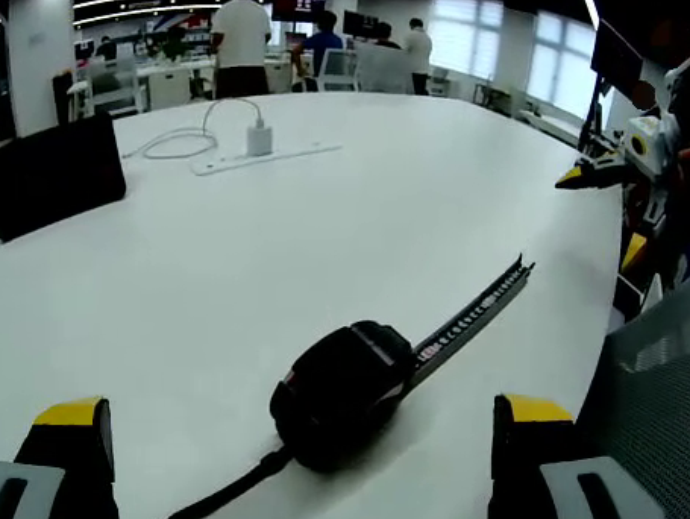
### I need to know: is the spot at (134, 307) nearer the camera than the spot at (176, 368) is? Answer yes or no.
No.

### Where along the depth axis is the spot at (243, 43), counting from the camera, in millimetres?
2403

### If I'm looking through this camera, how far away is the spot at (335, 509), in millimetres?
154

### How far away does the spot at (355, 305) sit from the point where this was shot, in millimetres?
294

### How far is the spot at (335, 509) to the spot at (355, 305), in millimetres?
179

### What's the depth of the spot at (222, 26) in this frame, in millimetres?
2285

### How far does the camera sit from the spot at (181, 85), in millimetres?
2502

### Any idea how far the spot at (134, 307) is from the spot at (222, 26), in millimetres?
3154

